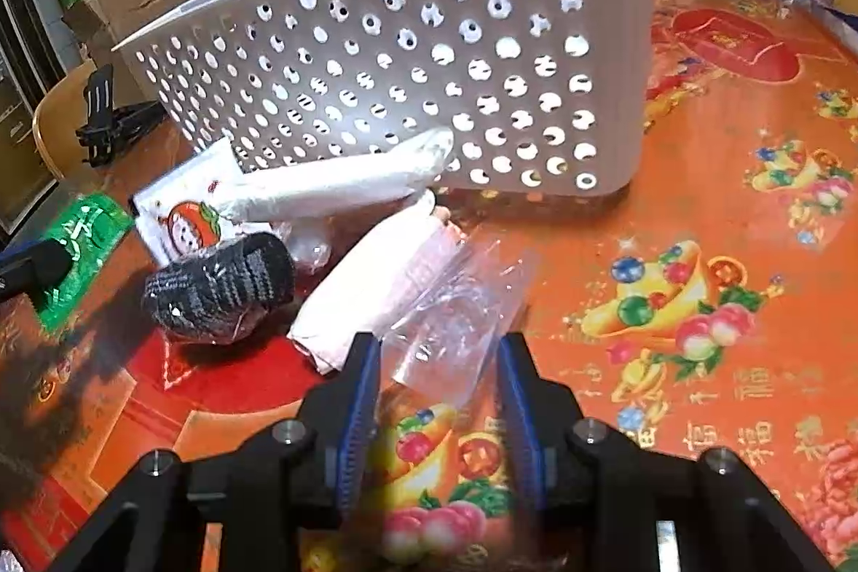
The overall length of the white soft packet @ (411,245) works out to 7.3 cm.
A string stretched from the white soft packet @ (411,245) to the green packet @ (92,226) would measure 15.7 cm.
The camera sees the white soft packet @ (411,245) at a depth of 16.2 cm.
